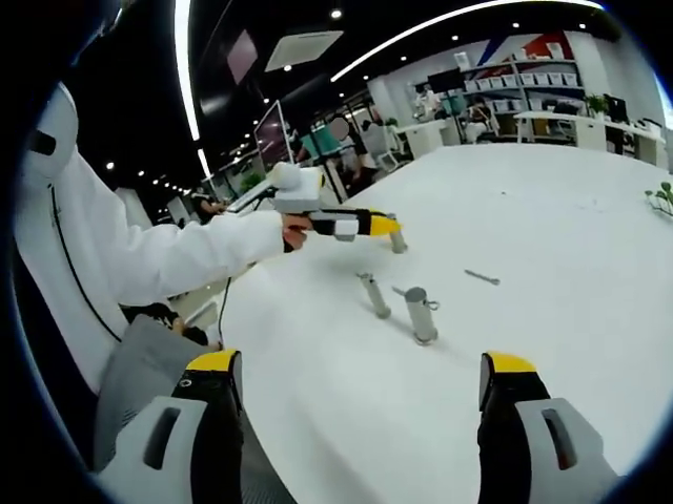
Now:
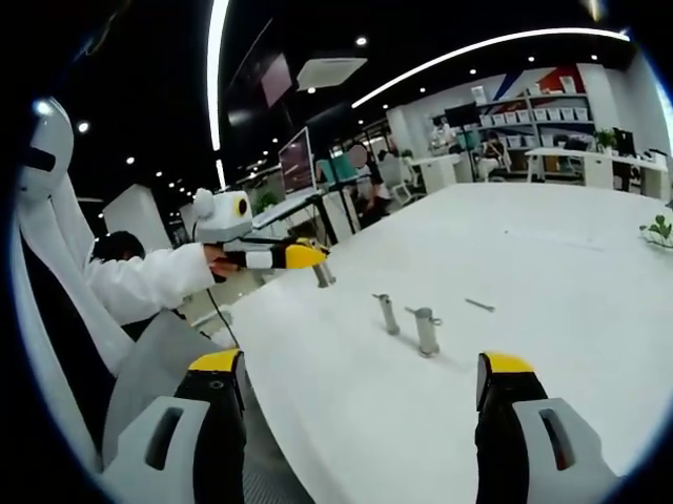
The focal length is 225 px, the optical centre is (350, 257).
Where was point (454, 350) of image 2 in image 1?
[453, 334]
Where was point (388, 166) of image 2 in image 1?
[372, 136]
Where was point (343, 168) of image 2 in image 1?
[325, 141]
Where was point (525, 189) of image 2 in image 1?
[518, 151]
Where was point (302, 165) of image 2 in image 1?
[277, 141]
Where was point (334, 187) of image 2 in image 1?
[318, 161]
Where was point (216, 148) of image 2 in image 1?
[195, 138]
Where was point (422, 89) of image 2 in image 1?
[403, 58]
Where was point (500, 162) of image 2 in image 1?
[487, 126]
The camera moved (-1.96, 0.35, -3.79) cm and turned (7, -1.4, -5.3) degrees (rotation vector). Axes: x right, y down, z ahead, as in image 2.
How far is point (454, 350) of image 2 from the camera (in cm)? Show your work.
Match in image 1: (453, 334)
Lens distortion: too large to triangulate
Depth ≈ 23.4 cm
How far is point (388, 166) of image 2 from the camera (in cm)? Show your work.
Match in image 1: (372, 136)
Lens distortion: too large to triangulate
Depth ≈ 319.5 cm
